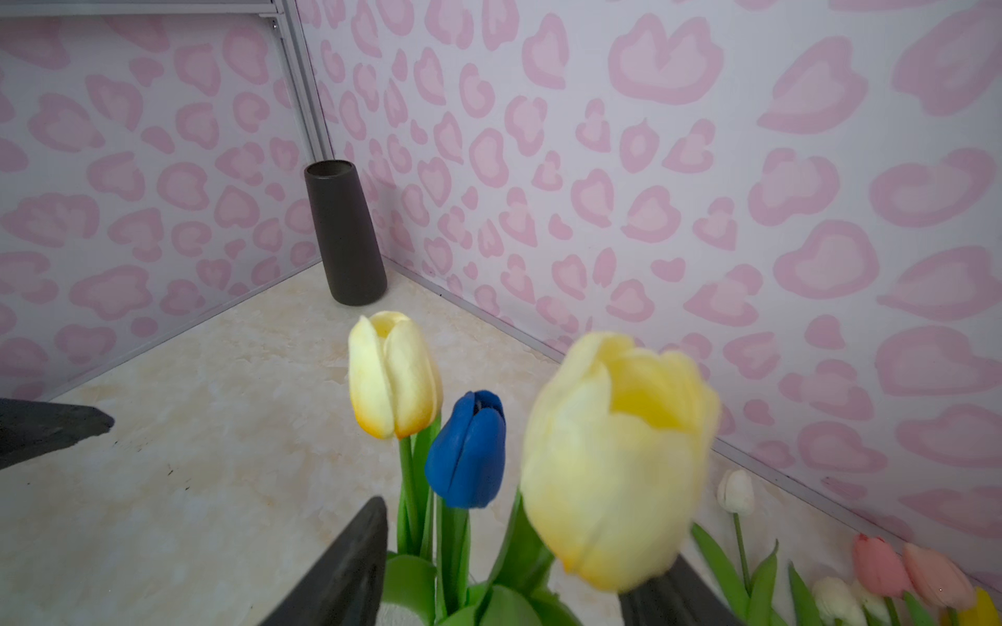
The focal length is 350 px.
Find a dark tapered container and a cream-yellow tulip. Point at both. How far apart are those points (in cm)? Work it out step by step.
Dark tapered container: pixel (346, 233), depth ~ 54.2 cm
Cream-yellow tulip: pixel (394, 381), depth ~ 12.0 cm
Gap in the image plane ~ 24.4 cm
Depth gap = 54.2 - 12.0 = 42.2 cm
Distance = sqrt(gap in the image plane**2 + depth gap**2) = sqrt(24.4**2 + 42.2**2) = 48.7 cm
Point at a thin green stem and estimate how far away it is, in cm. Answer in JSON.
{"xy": [736, 514], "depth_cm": 38.6}
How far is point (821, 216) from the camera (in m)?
0.31
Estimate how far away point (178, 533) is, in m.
0.36
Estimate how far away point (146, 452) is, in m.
0.42
